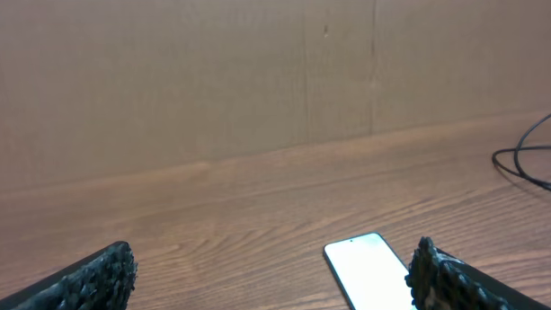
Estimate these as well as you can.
Judging from the image, how far is the surface at x=476, y=77 from the surface at x=422, y=58?
(A) 15 cm
(B) 5 cm
(C) 3 cm
(D) 8 cm
Answer:
(A) 15 cm
Tell me if the surface at x=487, y=146 is farther away than the surface at x=476, y=77.
(A) No
(B) Yes
Answer:
(A) No
For this image, determine the depth of the surface at x=422, y=58.
(A) 40 cm
(B) 146 cm
(C) 95 cm
(D) 62 cm
Answer:
(D) 62 cm
How much is the distance from the surface at x=475, y=89 to the surface at x=404, y=89?
(A) 18 cm
(B) 12 cm
Answer:
(A) 18 cm
What's the distance from my viewpoint to the surface at x=475, y=89?
(A) 101 cm
(B) 66 cm
Answer:
(B) 66 cm
I need the actual distance from the surface at x=36, y=150 to the surface at x=487, y=146, not the on-screen one.
(A) 216 cm
(B) 57 cm
(C) 138 cm
(D) 88 cm
Answer:
(D) 88 cm
